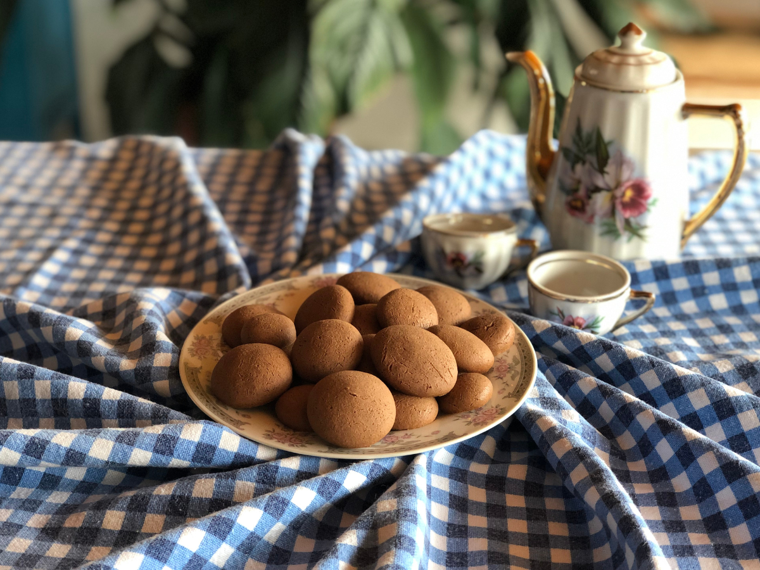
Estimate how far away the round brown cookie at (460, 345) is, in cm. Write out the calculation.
Endpoints: (446, 324), (483, 373)
Real size ≈ 5.5 cm
Size in the image = √((483 − 446)² + (373 − 324)²) = 61 px
Focal length ≈ 700 px
Distance = focal length × real size ÷ size in the image = 700 × 5.5 ÷ 61 = 63.1 cm
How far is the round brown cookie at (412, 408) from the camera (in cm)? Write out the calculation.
Endpoints: (395, 410), (438, 410)
Real size ≈ 3.5 cm
Size in the image = 438 − 395 = 43 px
Distance = focal length × real size ÷ size in the image = 700 × 3.5 ÷ 43 = 57.0 cm
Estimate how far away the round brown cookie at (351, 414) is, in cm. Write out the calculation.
Endpoints: (306, 409), (395, 409)
Real size ≈ 6.9 cm
Size in the image = 395 − 306 = 89 px
Distance = focal length × real size ÷ size in the image = 700 × 6.9 ÷ 89 = 54.3 cm
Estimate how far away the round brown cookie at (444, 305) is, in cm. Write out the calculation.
Endpoints: (430, 285), (458, 325)
Real size ≈ 4.8 cm
Size in the image = √((458 − 430)² + (325 − 285)²) = 49 px
Distance = focal length × real size ÷ size in the image = 700 × 4.8 ÷ 49 = 68.6 cm
